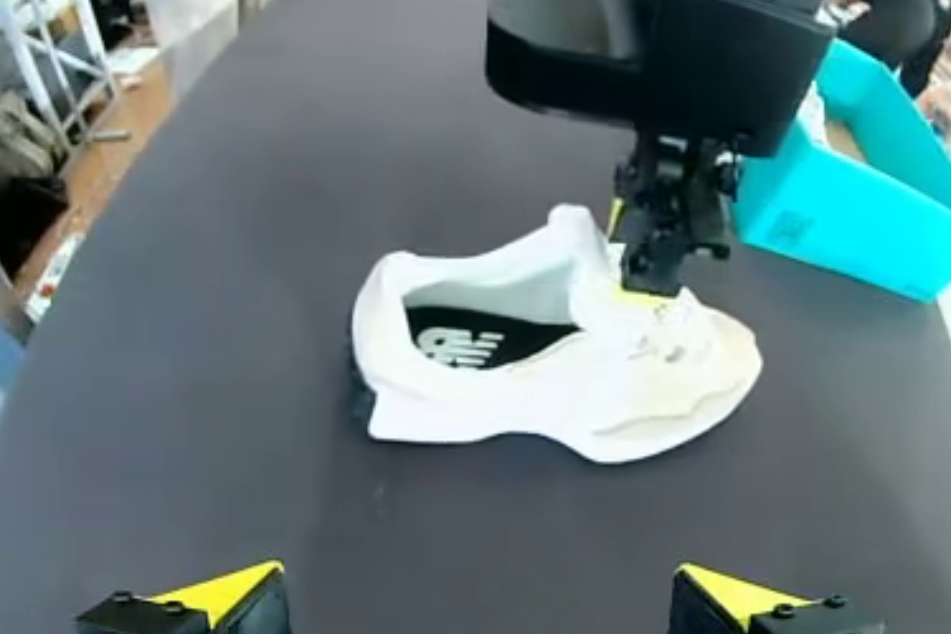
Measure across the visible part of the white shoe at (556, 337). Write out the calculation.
Real span ~ 13.9 cm
Edge pixels: (547, 433), (570, 206)
Apparent span = sqrt((570 - 547)**2 + (433 - 206)**2) = 228 px
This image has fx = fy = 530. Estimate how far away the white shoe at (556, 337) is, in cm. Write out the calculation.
Depth = focal length * real span / apparent span = 530 * 13.9 / 228 = 32.3 cm
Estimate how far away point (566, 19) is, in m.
0.156
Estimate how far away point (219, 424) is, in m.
0.345
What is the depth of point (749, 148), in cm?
16.3
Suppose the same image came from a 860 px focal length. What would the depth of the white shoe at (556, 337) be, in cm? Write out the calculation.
Depth = focal length * real span / apparent span = 860 * 13.9 / 228 = 52.4 cm
